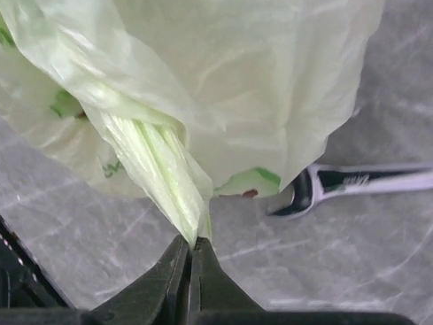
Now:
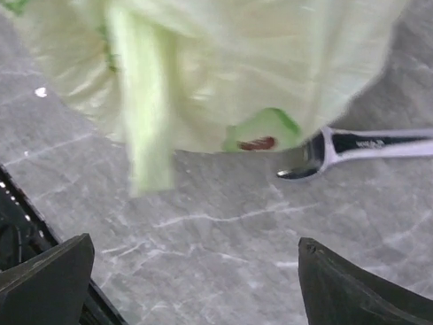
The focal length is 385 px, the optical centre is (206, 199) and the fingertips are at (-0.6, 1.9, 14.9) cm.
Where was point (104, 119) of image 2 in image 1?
[81, 166]
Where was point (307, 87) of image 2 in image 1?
[280, 135]
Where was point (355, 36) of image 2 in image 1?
[323, 85]
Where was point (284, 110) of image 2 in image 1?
[262, 165]
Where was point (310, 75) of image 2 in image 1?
[281, 124]
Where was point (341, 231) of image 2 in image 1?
[333, 267]
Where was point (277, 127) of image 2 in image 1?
[258, 181]
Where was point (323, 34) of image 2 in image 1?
[289, 87]
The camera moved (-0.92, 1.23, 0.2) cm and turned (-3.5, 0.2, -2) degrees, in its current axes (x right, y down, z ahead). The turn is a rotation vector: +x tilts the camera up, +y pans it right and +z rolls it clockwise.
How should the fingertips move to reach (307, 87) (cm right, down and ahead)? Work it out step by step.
Match in image 1: (280, 135)
Lens distortion: small
Without the rotation = (280, 135) rotated by (3.5, -0.2, 2) degrees = (282, 113)
Shift in y = 113 − 87 = 26 px
Pixels from centre = 113 − 199 = -86 px
Depth = (focal length × move down − pixels from centre × move ahead) ÷ shift = (385 × 1.23 − (-86) × 0.2) ÷ 26 = (473.55 − (-17.2)) ÷ 26 = 490.75 ÷ 26 = 18.9 cm
Right of the camera = (x − centre x) × depth ÷ focal length = (307 − 206) × 18.9 ÷ 385 = 5.0 cm
Down from the camera = (y − centre y) × depth ÷ focal length = (87 − 199) × 18.9 ÷ 385 = -5.5 cm
From the fingertips = (right, down, depth) − fingertips = (5.0, -5.5, 18.9) − (-0.6, 1.9, 14.9) = (5.6, -7.4, 4.0) cm
Between the fingers? no
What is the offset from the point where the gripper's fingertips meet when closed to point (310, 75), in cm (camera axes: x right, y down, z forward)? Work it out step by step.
Match in image 1: (281, 124)
Lens distortion: small
Without the rotation = (281, 124) rotated by (3.5, -0.2, 2) degrees = (284, 102)
Shift in y = 102 − 75 = 27 px
Pixels from centre = 102 − 199 = -97 px
Depth = (focal length × move down − pixels from centre × move ahead) ÷ shift = (385 × 1.23 − (-97) × 0.2) ÷ 27 = (473.55 − (-19.4)) ÷ 27 = 492.95 ÷ 27 = 18.3 cm
Right of the camera = (x − centre x) × depth ÷ focal length = (310 − 206) × 18.3 ÷ 385 = 4.9 cm
Down from the camera = (y − centre y) × depth ÷ focal length = (75 − 199) × 18.3 ÷ 385 = -5.9 cm
From the fingertips = (right, down, depth) − fingertips = (4.9, -5.9, 18.3) − (-0.6, 1.9, 14.9) = (5.5, -7.8, 3.4) cm
Between the fingers? no
